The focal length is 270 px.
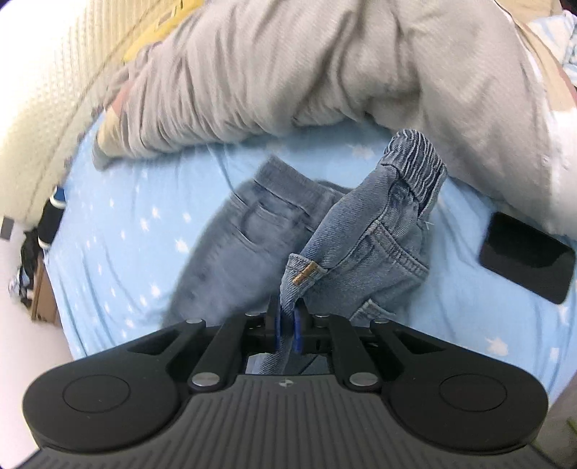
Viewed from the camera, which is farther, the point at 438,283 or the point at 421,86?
the point at 438,283

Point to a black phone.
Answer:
(527, 256)

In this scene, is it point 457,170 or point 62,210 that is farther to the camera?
point 62,210

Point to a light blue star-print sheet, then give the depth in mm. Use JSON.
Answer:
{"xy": [119, 231], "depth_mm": 586}

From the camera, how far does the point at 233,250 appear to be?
350mm

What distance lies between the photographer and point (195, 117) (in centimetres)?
37.0

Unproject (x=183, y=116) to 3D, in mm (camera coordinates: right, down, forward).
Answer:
(-166, -188, 374)

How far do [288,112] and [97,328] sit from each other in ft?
2.255

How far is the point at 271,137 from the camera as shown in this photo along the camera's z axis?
422mm

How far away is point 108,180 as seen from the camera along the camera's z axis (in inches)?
27.83

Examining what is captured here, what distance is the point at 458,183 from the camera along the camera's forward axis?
274 mm

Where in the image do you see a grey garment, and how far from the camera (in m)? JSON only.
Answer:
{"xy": [307, 65], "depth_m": 0.229}

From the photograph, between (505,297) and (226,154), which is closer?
(505,297)

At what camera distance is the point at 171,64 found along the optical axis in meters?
0.347

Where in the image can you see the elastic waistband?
(415, 162)

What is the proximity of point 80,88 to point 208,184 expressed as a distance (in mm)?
1184

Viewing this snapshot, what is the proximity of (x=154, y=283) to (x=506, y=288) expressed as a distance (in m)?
0.560

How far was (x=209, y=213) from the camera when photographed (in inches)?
17.36

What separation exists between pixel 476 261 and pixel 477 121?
154 mm

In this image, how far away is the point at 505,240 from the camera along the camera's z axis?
22.6 centimetres

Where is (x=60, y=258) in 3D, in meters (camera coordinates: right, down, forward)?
(-0.941, 0.098, 0.812)
